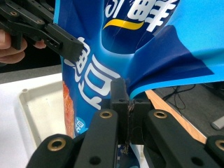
(1) Can you tell how far the surface at column 14, row 97 is from the camera? Give it in cm. Digits only.
Solution: 44
(2) Distance of the surface at column 8, row 25 from the lens? Give it in cm. Digits only.
Solution: 14
(3) Check: the surface at column 210, row 92 nearer than 100 centimeters to camera?
Solution: no
(4) Please tell me the depth of the surface at column 93, row 51 as seen from the camera. Give it in cm. Digits only.
Solution: 13
